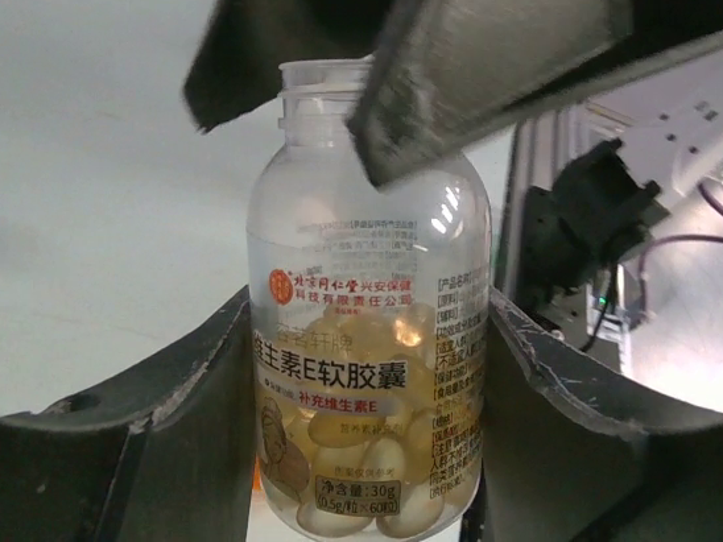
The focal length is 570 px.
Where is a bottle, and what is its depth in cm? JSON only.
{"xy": [368, 257], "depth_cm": 9.9}
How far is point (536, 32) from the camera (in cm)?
9.7
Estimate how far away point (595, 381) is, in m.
0.083
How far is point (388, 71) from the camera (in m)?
0.087
